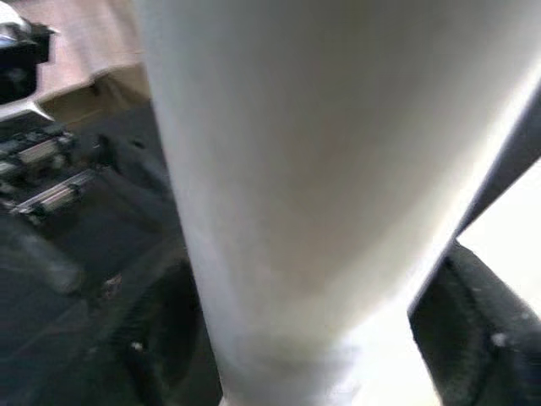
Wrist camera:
1. Pick the farther one: the spot at pixel (1, 161) or the spot at pixel (478, 293). Reply in plain English.
I think the spot at pixel (1, 161).
2. nearer the camera? the spot at pixel (155, 320) or the spot at pixel (28, 250)
Reply in plain English.
That would be the spot at pixel (155, 320).
3. what's the real distance the spot at pixel (155, 267) to the spot at pixel (1, 161)
(in inches) A rough figure will do. Reply in plain English.
6 inches
4. Please report the distance between the lens and the spot at pixel (248, 390). (in inches) A rough figure will do. Reply in plain English.
I'd estimate 3 inches.
5. What's the distance from my viewpoint to the spot at pixel (155, 267)? (in inches) A rough figure will do. Reply in plain English.
I'd estimate 3 inches.
